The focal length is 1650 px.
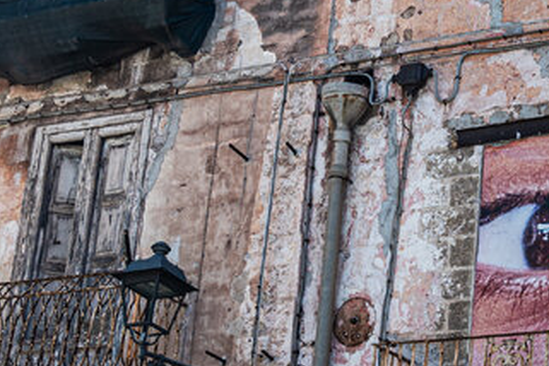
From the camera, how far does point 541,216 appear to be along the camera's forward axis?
1074 cm

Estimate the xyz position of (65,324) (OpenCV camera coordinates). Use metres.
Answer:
(-1.52, 1.03, 12.05)

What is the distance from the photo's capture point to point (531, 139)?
36.1 feet

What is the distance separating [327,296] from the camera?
11.1 meters

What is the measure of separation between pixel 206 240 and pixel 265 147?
0.79 m

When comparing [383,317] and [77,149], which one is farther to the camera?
[77,149]

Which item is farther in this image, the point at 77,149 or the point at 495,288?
the point at 77,149

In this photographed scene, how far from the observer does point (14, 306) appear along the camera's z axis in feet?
39.6

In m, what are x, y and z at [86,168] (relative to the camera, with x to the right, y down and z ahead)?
(-1.45, -0.11, 12.67)

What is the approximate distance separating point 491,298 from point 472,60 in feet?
5.77

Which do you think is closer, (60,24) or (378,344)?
(378,344)

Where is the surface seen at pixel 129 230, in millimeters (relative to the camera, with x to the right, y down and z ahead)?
(-1074, 348, 12195)

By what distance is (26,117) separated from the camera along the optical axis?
43.2ft

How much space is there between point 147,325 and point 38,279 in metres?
1.45

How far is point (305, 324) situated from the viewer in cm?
1123

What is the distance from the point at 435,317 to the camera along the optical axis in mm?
10815

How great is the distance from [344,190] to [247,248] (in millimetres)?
818

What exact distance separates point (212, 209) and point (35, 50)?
216 cm

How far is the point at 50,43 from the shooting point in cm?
1287

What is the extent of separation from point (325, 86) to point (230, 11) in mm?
1308

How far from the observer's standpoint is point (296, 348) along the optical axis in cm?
1117
